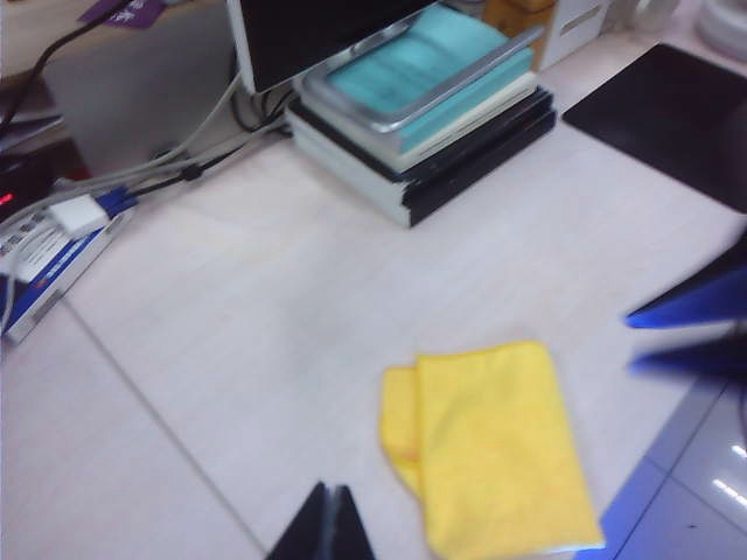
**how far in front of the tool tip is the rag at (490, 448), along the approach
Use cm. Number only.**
25.1

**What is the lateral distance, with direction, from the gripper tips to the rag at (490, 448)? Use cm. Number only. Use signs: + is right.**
9.5

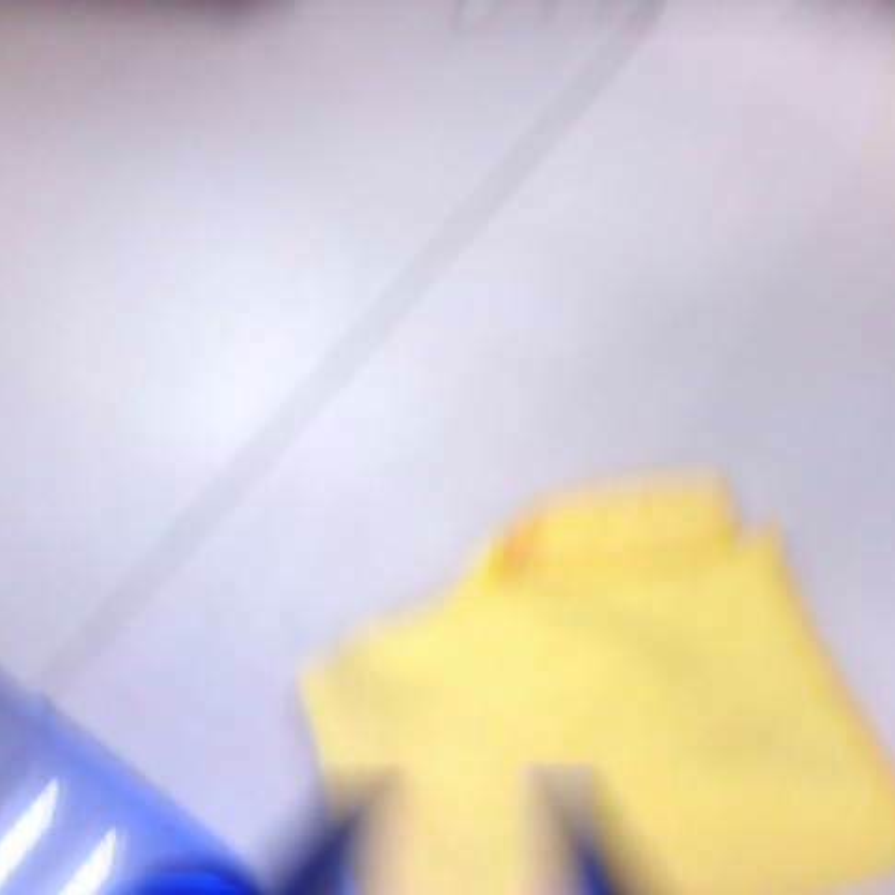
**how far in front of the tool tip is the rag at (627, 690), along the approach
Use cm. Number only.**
14.9

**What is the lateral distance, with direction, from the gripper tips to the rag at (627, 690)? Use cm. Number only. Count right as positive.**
3.5

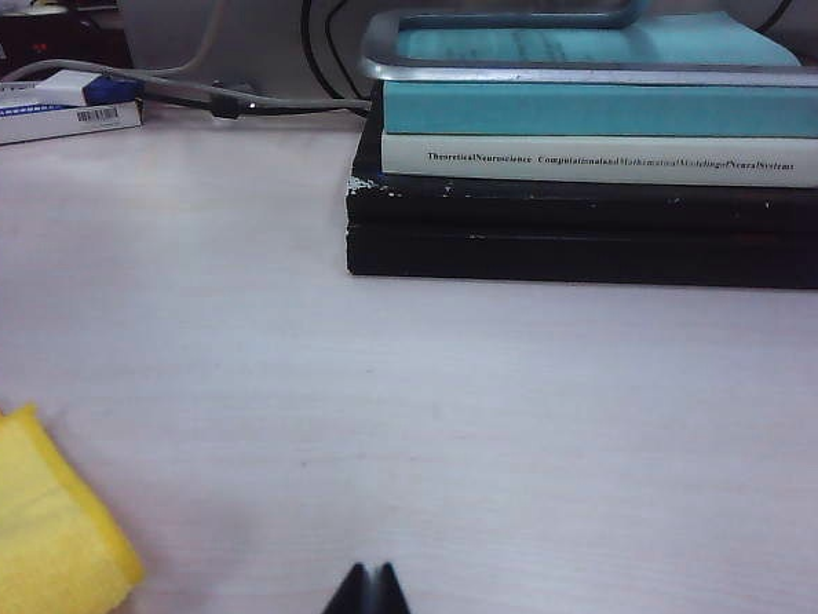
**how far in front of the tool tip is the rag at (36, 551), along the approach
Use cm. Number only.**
6.1

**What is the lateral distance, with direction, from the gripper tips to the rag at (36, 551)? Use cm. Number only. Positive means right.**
-11.1

